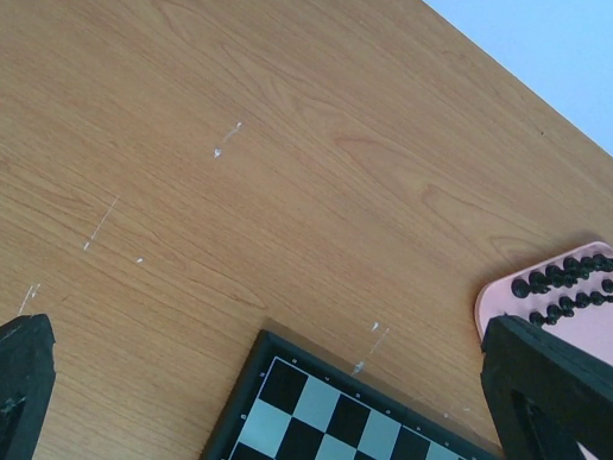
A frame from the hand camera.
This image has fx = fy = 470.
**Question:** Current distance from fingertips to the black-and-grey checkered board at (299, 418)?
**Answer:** about 0.300m

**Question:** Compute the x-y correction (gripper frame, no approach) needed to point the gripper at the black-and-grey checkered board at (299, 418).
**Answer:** right: 0.025m, then down: 0.245m

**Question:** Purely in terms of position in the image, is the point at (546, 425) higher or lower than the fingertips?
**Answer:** lower

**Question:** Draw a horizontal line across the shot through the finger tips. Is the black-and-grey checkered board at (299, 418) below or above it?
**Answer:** below

